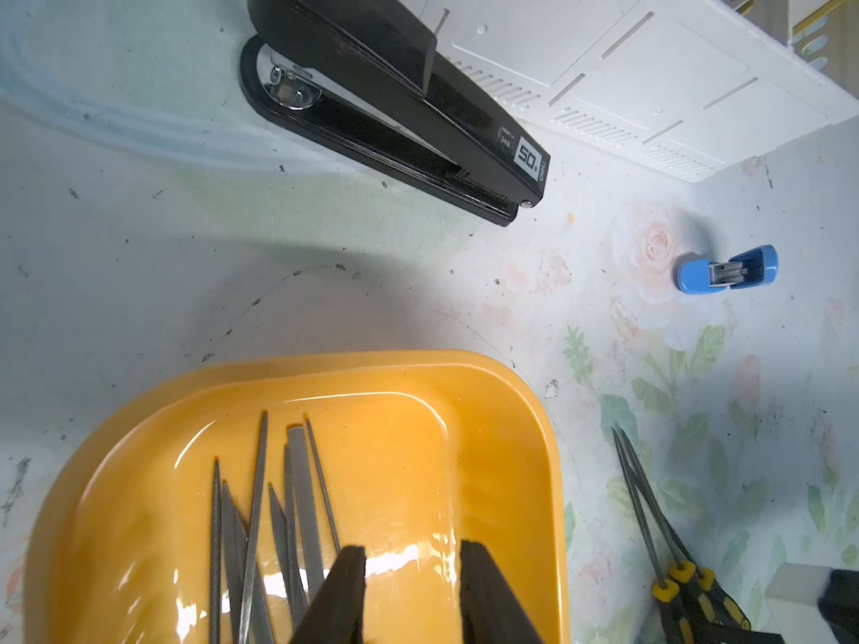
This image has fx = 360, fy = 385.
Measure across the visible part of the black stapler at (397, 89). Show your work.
Actual span ≈ 14.0 cm
Edges: (253, 24), (549, 159)
Span in pixels = √((549 − 253)² + (159 − 24)²) = 325 px
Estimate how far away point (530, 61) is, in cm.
18.0
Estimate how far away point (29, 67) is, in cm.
13.5
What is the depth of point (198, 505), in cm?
15.2
